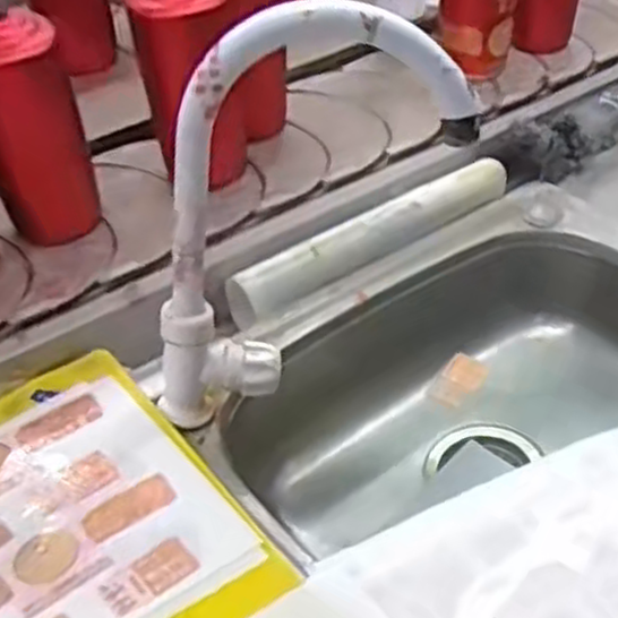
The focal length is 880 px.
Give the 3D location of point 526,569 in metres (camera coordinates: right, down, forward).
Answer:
(0.135, 0.161, 0.519)

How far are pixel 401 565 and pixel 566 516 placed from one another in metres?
0.113

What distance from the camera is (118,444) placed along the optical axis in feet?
2.078

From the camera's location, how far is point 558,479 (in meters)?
0.565

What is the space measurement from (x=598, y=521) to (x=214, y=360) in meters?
0.295

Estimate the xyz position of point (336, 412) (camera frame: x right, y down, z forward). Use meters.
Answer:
(0.025, 0.094, 0.792)

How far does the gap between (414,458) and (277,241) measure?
0.728 ft

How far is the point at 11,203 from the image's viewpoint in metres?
0.804

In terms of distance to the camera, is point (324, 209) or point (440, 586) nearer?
point (440, 586)

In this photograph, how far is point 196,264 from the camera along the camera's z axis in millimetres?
605

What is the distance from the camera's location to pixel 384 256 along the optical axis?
813 mm

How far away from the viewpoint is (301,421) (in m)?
0.776

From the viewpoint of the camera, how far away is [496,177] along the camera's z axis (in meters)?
0.873

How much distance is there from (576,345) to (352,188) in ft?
0.846

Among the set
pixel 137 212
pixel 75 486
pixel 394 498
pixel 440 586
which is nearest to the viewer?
pixel 440 586

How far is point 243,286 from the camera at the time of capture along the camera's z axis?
75.1cm

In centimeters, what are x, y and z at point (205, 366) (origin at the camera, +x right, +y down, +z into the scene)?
(-7.4, 4.3, 65.0)

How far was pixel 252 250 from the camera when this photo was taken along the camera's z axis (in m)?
0.766

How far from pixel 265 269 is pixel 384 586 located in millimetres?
323

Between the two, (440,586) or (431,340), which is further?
(431,340)

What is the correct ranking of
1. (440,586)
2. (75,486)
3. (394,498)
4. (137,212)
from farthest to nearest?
(137,212) > (394,498) > (75,486) > (440,586)

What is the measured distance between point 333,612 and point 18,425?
0.295m

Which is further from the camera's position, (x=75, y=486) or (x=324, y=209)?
(x=324, y=209)
